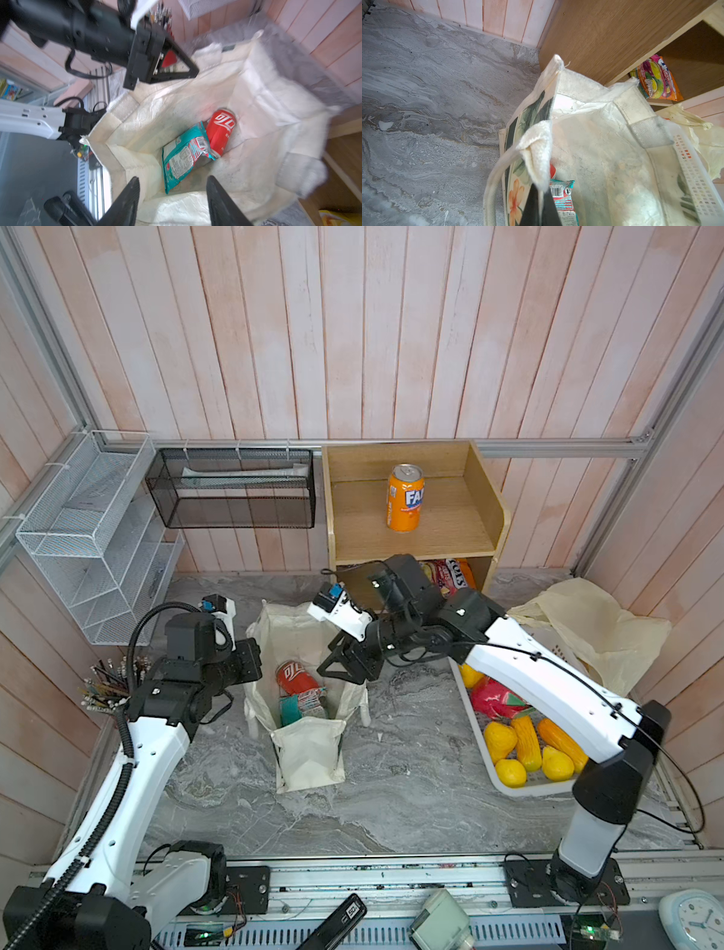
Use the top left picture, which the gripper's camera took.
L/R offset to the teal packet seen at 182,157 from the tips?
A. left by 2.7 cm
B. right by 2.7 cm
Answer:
B. right by 2.7 cm
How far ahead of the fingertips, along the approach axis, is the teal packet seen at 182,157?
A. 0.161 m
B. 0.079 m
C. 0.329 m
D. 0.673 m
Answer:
A. 0.161 m
